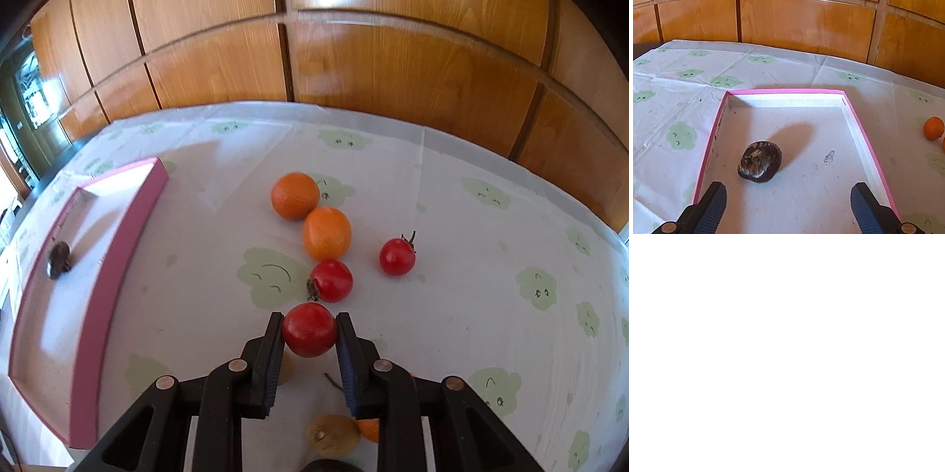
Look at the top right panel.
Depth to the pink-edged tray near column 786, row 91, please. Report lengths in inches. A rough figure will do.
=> 13 in
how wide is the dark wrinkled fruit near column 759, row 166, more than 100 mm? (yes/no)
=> No
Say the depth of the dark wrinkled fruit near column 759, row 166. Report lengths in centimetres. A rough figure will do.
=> 21 cm
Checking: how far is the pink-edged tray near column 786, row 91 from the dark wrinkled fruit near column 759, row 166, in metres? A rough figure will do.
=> 0.15 m
